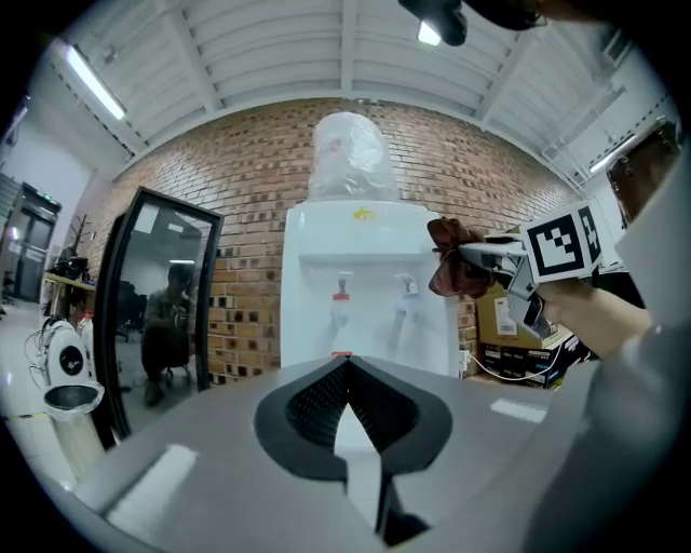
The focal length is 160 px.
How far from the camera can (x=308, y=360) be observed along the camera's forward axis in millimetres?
242

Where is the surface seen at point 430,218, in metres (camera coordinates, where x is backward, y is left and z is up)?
(-0.283, -0.166, 0.110)

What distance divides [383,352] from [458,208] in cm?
95.2

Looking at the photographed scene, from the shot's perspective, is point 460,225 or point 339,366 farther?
point 460,225

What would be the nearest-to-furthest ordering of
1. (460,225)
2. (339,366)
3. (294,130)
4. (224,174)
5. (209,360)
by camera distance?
(339,366)
(460,225)
(209,360)
(224,174)
(294,130)

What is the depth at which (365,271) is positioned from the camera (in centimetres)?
28.7

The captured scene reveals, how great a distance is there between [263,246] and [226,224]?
0.928 ft

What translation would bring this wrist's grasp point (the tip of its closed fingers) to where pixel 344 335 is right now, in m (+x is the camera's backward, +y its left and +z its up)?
(-0.152, 0.007, -0.046)

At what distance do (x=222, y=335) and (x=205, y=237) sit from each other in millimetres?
431

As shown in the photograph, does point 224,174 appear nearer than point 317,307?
No

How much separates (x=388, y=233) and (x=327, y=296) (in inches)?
5.86

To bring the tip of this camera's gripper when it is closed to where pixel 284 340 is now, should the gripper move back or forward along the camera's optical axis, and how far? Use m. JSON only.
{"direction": "forward", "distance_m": 0.118}

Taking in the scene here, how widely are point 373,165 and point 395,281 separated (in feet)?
0.963

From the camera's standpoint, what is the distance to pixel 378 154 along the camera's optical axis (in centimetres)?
37.6

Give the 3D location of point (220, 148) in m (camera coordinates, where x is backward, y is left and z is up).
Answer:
(-0.863, 0.932, 0.964)

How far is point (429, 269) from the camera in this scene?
0.927 ft

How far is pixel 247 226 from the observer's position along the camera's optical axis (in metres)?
0.722

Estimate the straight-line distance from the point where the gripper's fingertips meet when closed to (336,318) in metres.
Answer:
0.113

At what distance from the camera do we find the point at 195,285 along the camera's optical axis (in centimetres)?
48.0

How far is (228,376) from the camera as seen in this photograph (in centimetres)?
56.7

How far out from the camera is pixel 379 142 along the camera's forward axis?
0.398m

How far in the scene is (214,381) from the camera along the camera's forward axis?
554 mm

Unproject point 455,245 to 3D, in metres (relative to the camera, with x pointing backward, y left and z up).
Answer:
(-0.235, -0.182, 0.049)

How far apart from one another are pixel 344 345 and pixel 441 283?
0.599ft

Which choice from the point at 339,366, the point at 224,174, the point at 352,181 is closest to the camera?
the point at 339,366

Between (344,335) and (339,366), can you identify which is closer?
(339,366)

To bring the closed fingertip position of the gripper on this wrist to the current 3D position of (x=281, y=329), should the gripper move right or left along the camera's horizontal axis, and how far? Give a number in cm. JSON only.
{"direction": "left", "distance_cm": 10.3}
